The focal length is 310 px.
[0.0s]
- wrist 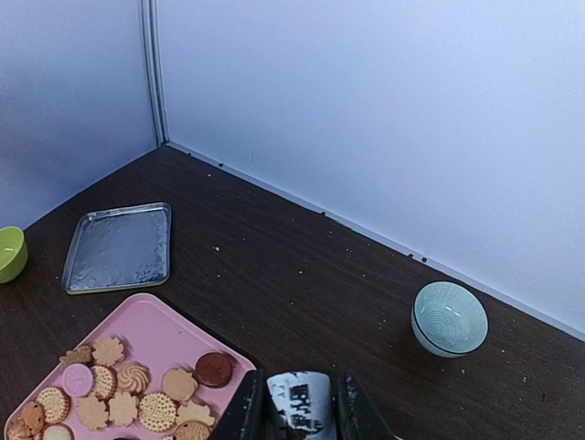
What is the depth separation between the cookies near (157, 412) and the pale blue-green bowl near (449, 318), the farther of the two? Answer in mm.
112
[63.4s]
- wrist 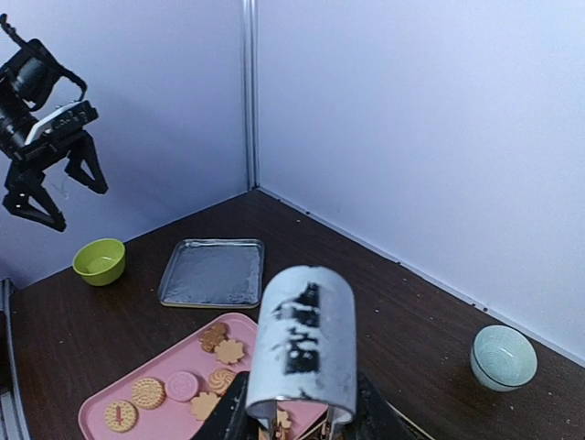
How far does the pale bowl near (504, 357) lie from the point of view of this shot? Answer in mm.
368
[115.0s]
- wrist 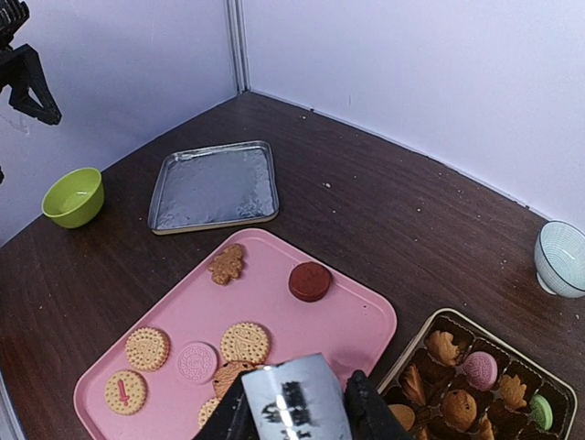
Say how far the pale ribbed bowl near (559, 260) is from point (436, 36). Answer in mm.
378
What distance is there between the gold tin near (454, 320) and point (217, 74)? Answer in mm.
698
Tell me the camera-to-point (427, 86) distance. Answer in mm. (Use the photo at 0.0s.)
380
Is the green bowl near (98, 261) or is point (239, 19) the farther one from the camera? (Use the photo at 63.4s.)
point (239, 19)
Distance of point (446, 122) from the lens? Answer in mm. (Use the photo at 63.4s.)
466
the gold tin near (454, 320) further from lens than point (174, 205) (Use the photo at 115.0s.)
No.
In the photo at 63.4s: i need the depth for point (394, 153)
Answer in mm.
563
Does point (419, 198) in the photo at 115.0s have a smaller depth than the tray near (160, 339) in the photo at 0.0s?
No.
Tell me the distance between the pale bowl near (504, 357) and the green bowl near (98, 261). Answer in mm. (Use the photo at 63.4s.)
756
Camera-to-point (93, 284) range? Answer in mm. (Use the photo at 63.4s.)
490
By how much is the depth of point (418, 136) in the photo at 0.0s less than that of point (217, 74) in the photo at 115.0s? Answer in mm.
250
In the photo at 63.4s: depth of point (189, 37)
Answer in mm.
608
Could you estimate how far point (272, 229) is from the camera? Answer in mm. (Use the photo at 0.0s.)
531
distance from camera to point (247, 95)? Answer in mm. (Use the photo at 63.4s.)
778
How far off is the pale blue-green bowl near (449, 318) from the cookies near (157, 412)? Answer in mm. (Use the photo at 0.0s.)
390
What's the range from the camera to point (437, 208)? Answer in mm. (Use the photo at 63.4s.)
534
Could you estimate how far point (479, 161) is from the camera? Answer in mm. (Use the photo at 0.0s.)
391
